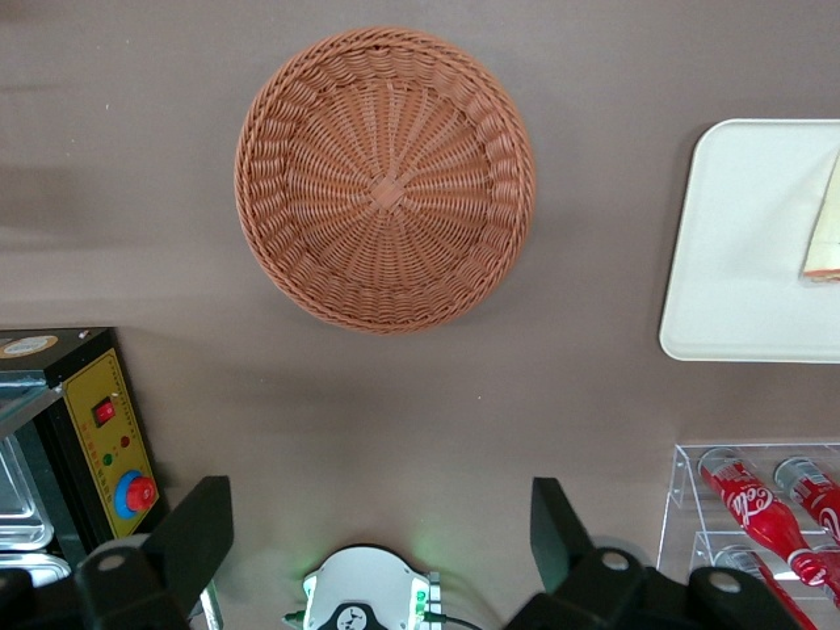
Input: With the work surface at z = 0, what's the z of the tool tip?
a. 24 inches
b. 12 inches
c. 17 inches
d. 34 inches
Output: c
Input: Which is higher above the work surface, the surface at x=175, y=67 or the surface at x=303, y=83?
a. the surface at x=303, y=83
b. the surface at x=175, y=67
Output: a
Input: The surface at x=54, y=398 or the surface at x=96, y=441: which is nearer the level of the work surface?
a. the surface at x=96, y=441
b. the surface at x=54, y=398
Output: a
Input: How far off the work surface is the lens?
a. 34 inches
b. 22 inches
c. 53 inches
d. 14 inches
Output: b
